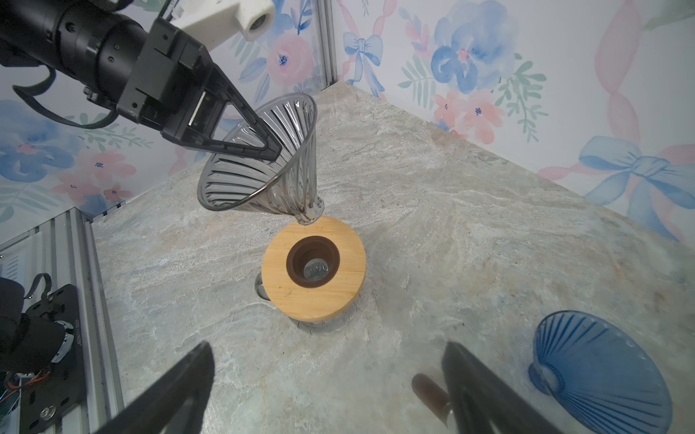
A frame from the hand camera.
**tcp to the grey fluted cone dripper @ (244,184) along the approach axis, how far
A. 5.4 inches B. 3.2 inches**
A

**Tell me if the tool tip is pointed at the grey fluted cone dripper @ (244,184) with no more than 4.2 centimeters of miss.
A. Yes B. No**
B

